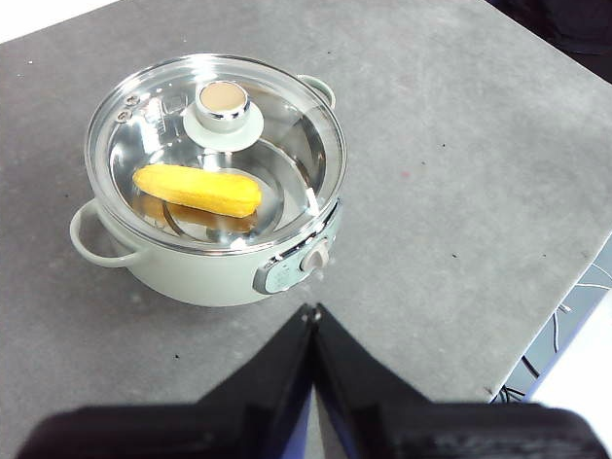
| the corn at pixel [198, 188] z-depth | 45.1 centimetres |
| depth of the lid at pixel [214, 151] | 38.4 centimetres |
| the corn at pixel [198, 188] / point [141, 343] distance | 16.9 centimetres |
| more distant: point [544, 57] or point [141, 343] | point [544, 57] |
| sensor-to-point [153, 313] distance | 47.2 centimetres |
